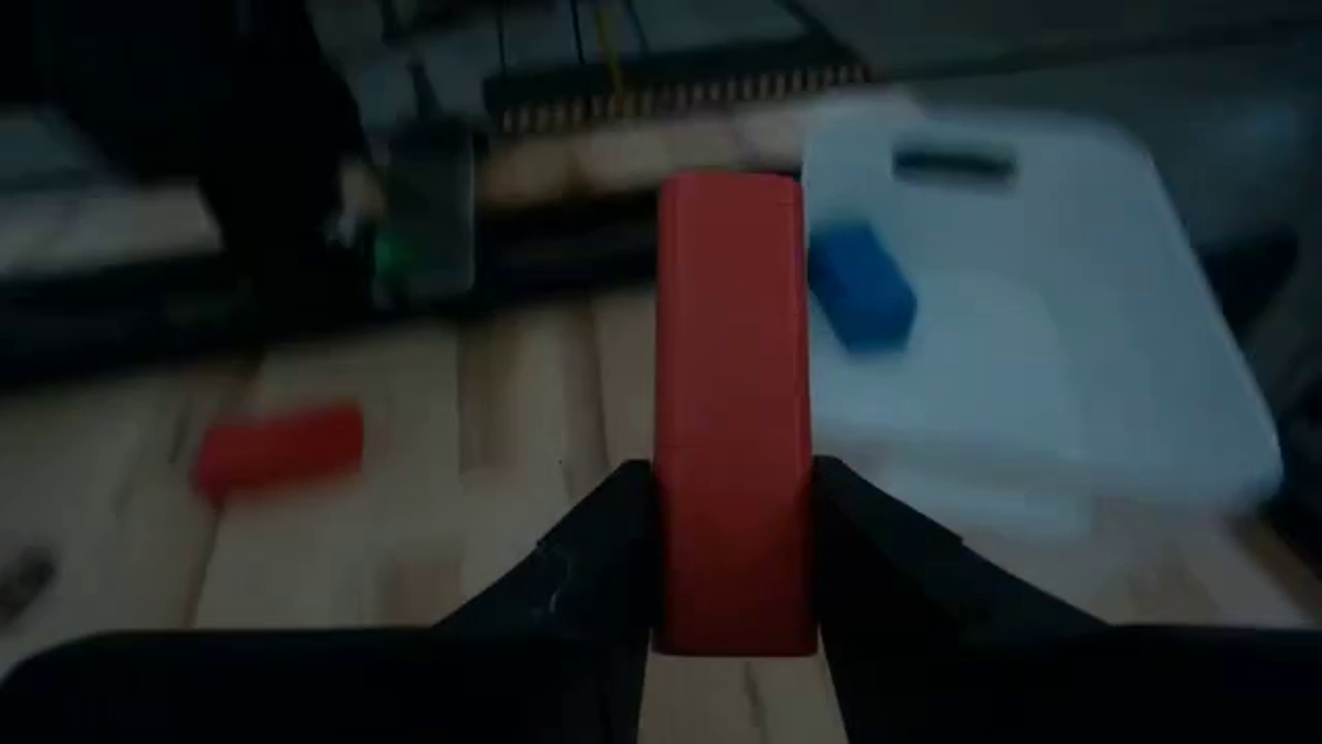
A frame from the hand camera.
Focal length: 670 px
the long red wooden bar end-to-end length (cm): 7.1
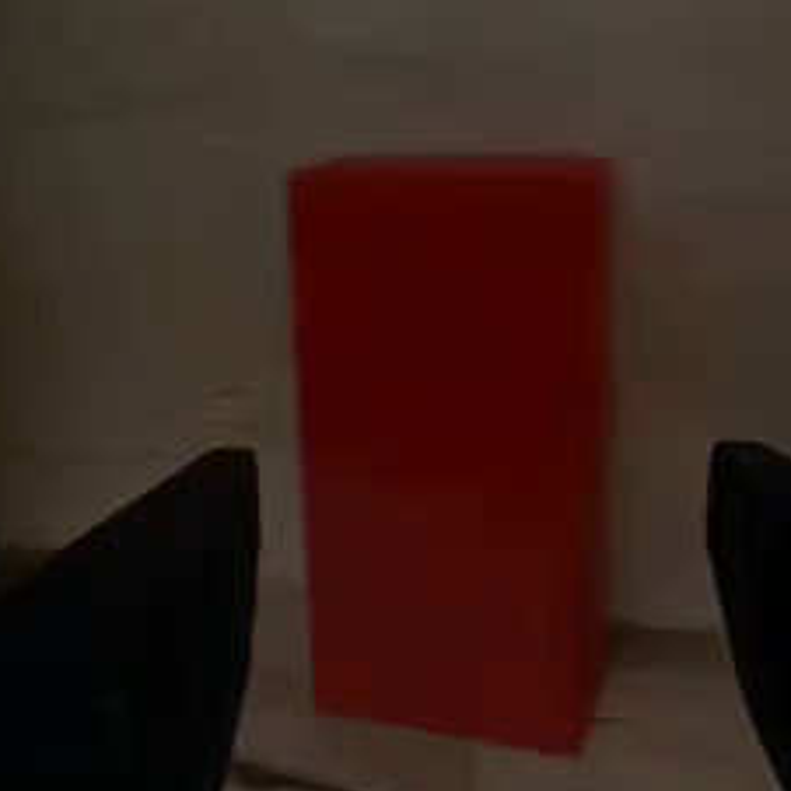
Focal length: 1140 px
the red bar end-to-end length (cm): 6.2
